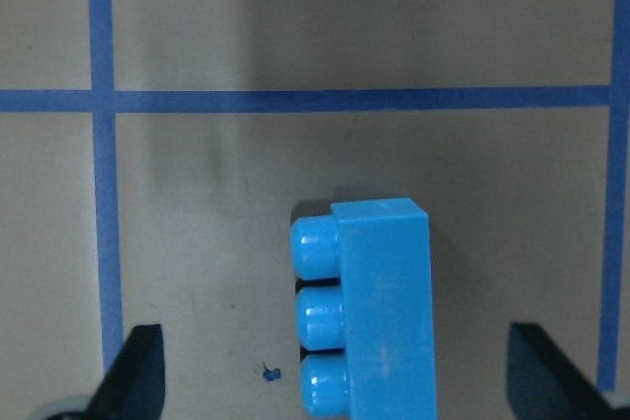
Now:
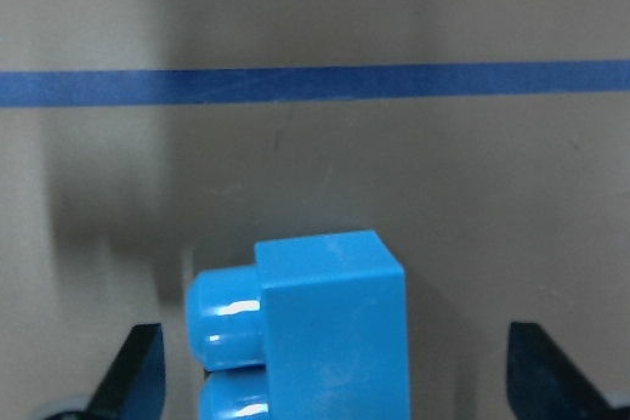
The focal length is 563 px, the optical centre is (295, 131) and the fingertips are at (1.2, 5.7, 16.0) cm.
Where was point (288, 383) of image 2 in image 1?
[354, 287]
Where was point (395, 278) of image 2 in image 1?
[422, 220]
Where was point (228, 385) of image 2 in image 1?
[316, 293]
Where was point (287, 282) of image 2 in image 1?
[354, 219]
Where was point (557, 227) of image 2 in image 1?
[537, 200]
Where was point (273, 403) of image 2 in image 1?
[345, 301]
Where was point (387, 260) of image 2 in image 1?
[418, 210]
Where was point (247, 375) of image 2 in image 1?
[328, 288]
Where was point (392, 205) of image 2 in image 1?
[422, 181]
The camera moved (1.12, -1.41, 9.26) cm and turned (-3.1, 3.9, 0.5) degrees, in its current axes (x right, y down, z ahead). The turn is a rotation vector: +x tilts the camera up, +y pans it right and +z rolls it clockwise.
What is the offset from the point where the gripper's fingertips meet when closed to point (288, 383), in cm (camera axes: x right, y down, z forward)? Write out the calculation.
In image 1: (354, 287)
Lens distortion: small
With the camera's turn undone = (354, 287) rotated by (3.1, -3.9, -0.5) degrees = (316, 254)
Parallax in y = 254 - 383 = -129 px
Pixels from centre = 254 - 131 = 123 px
Depth = (focal length * move down - pixels from centre * move ahead) / parallax = (563 * (-1.41) - 123 * 9.26) / (-129) = (-793.83 - 1138.98) / (-129) = -1932.81 / (-129) = 15.0 cm
Right of the camera = (x - centre x) * depth / focal length = (288 - 295) * 15.0 / 563 = -0.2 cm
Down from the camera = (y - centre y) * depth / focal length = (383 - 131) * 15.0 / 563 = 6.7 cm
Offset = (right, down, depth) - fingertips = (-0.2, 6.7, 15.0) - (1.2, 5.7, 16.0) = (-1.4, 1.0, -1.0) cm
Between the fingers? yes
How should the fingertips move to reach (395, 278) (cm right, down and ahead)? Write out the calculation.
In image 1: (422, 220)
Lens distortion: small
With the camera's turn undone = (422, 220) rotated by (3.1, -3.9, -0.5) degrees = (382, 187)
Parallax in y = 187 - 278 = -91 px
Pixels from centre = 187 - 131 = 56 px
Depth = (focal length * move down - pixels from centre * move ahead) / parallax = (563 * (-1.41) - 56 * 9.26) / (-91) = (-793.83 - 518.56) / (-91) = -1312.39 / (-91) = 14.4 cm
Right of the camera = (x - centre x) * depth / focal length = (395 - 295) * 14.4 / 563 = 2.6 cm
Down from the camera = (y - centre y) * depth / focal length = (278 - 131) * 14.4 / 563 = 3.8 cm
Offset = (right, down, depth) - fingertips = (2.6, 3.8, 14.4) - (1.2, 5.7, 16.0) = (1.4, -1.9, -1.6) cm
Between the fingers? no
